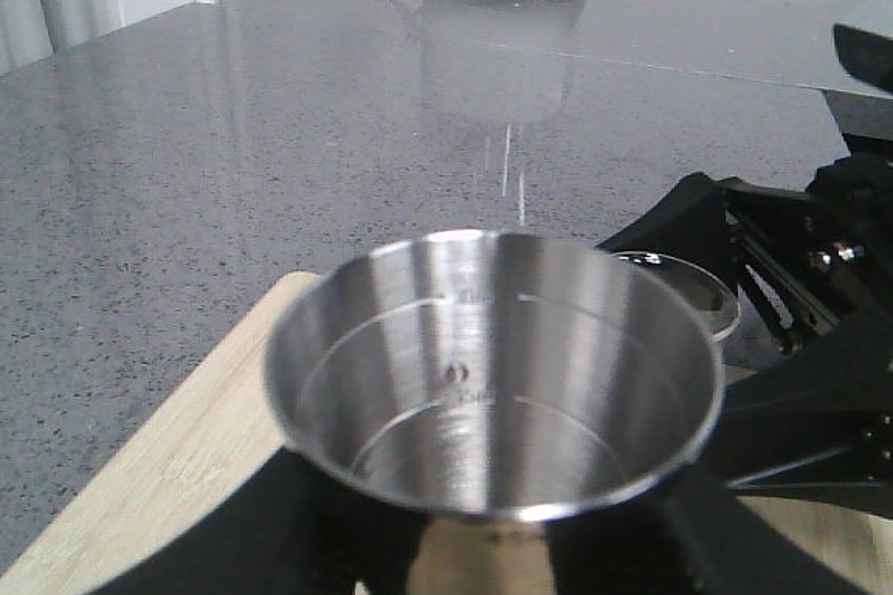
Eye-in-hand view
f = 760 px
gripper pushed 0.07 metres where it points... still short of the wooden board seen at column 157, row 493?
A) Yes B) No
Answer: A)
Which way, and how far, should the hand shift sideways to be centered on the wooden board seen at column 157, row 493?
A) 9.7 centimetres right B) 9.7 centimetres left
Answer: B)
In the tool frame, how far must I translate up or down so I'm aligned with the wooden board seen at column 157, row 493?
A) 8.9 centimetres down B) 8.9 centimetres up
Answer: A)
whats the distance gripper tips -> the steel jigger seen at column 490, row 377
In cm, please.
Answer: 1.6 centimetres
